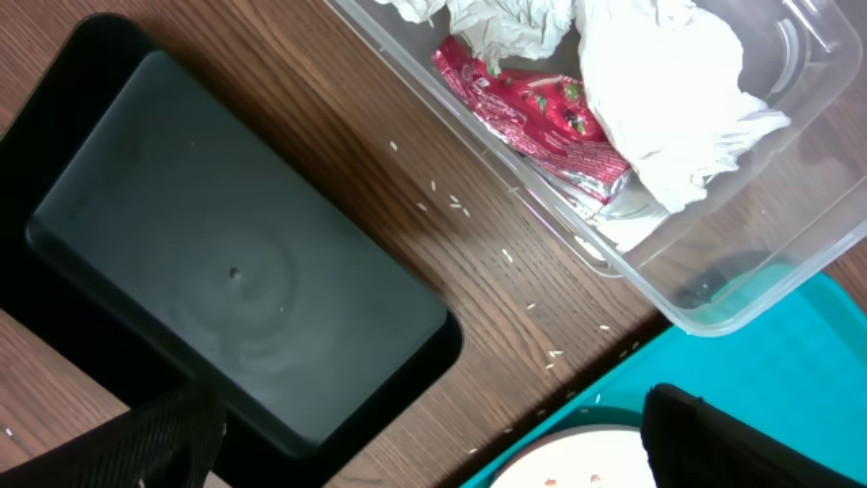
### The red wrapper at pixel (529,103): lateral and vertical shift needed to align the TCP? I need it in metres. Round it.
right: 0.05 m, up: 0.04 m

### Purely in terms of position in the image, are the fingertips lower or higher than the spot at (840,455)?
higher

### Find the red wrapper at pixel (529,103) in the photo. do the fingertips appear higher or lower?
lower

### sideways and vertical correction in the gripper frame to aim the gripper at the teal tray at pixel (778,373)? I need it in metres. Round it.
right: 0.23 m, down: 0.13 m

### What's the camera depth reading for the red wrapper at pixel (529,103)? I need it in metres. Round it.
0.23 m

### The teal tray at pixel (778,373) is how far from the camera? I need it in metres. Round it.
0.29 m

